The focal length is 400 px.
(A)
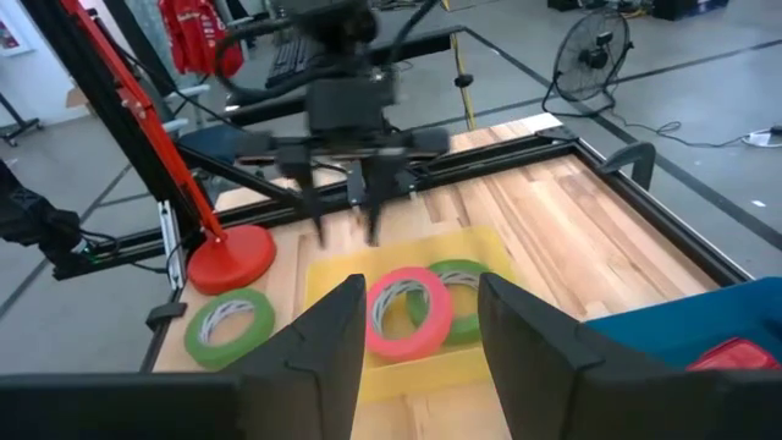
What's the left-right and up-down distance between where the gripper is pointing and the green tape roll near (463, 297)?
8.9 cm right and 22.0 cm down in the gripper's own frame.

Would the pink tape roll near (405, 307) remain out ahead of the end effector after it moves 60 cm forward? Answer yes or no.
No

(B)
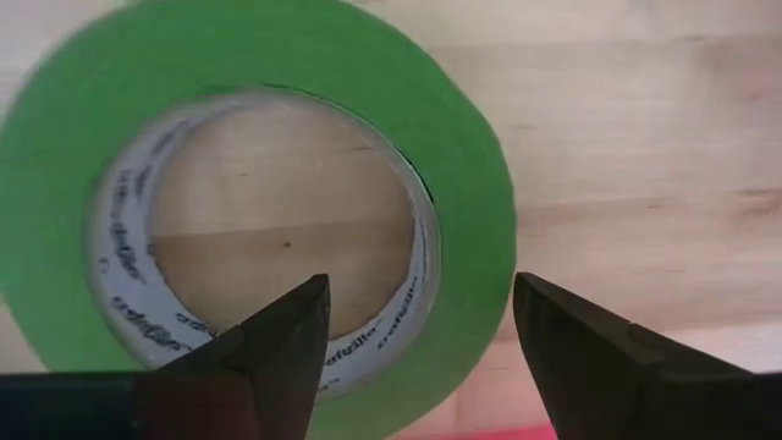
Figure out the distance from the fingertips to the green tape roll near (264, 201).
The gap is 5.2 cm.

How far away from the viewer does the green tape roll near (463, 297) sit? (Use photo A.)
Estimated at 52.2 cm.

